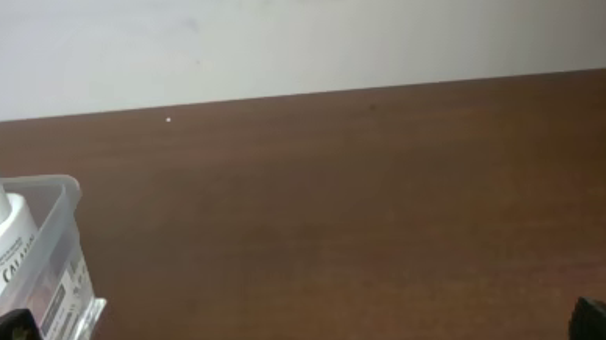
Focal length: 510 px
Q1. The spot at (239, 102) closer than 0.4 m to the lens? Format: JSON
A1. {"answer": false}

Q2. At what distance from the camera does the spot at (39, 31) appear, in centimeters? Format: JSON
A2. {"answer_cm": 56}

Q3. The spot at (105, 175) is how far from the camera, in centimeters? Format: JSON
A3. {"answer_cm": 48}

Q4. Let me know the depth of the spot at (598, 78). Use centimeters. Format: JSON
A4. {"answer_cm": 61}

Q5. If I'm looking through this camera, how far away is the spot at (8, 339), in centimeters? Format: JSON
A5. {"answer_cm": 8}

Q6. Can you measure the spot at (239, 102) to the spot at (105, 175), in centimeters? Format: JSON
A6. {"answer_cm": 20}

